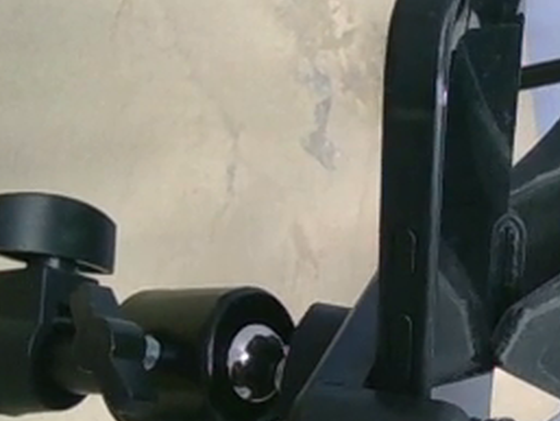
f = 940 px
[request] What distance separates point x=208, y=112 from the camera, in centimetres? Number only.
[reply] 47.1
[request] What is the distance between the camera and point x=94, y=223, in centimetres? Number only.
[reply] 20.6
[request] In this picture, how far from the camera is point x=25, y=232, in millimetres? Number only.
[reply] 198
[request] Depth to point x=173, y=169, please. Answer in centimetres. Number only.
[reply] 44.8
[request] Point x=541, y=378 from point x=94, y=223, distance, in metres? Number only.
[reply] 0.100
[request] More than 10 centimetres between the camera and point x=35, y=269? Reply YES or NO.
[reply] YES
